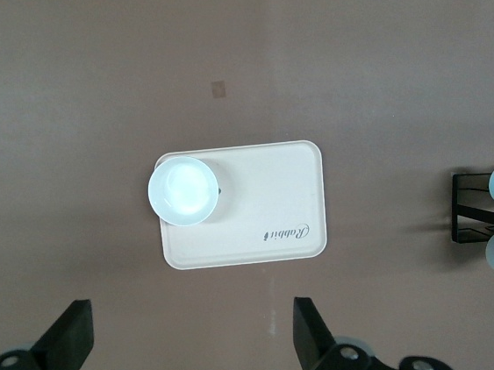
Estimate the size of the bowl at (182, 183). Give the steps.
True size ≈ 11.9 cm
Opposite edges: (148, 191), (218, 191)
Size in pixels = 218 - 148 = 70 px
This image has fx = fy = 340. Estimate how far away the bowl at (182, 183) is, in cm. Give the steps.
Depth = focal length · true size / size in pixels = 340 · 11.9 / 70 = 57.8 cm
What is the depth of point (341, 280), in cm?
64.8
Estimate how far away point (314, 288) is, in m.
0.649
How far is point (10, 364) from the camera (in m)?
0.101
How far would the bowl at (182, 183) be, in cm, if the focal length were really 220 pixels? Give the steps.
Depth = focal length · true size / size in pixels = 220 · 11.9 / 70 = 37.4 cm
